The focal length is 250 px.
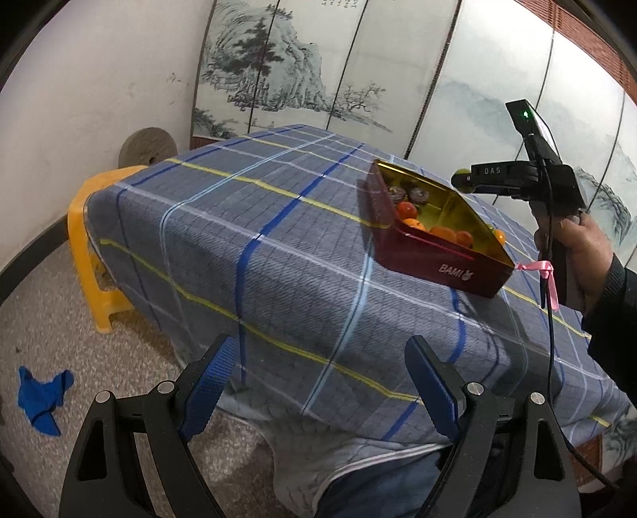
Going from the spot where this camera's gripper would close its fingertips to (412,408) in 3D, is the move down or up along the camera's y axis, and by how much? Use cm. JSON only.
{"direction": "down", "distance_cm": 11.3}

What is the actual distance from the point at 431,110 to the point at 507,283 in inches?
36.23

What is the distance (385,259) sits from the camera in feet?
0.780

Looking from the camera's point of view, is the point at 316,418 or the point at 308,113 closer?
the point at 316,418

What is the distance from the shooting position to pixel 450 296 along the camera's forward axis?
235mm

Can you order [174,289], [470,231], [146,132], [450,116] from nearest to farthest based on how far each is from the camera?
[174,289]
[470,231]
[450,116]
[146,132]

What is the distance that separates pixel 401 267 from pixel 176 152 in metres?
1.751

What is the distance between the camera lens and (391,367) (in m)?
0.208

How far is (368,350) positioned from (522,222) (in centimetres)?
124.3

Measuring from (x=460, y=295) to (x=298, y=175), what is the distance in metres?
0.291

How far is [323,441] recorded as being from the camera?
0.335 meters

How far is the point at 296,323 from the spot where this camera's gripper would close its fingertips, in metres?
0.089

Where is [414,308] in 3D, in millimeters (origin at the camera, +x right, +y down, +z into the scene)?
(85, 35, 206)

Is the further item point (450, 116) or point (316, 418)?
point (450, 116)

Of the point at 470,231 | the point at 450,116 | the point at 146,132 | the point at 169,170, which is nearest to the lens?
the point at 169,170

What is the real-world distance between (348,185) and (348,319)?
0.856 feet

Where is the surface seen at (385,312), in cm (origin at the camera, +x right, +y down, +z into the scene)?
(5.5, 3.6, 19.8)

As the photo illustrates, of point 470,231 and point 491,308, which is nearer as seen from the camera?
point 491,308

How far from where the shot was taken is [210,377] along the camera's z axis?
79mm

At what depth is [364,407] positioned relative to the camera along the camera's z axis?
0.779 ft

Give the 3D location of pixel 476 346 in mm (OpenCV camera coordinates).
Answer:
(149, 72, 189)

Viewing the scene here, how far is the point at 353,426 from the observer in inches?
9.93

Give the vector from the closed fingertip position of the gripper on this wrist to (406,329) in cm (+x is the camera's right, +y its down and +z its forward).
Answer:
(7.4, 1.6, 6.3)

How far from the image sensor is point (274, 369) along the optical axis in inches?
10.79

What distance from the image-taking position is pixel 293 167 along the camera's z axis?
38.8cm

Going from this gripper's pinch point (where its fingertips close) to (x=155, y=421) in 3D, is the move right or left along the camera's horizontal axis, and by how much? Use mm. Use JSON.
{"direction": "left", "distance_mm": 48}

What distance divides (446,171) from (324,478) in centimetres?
119.3
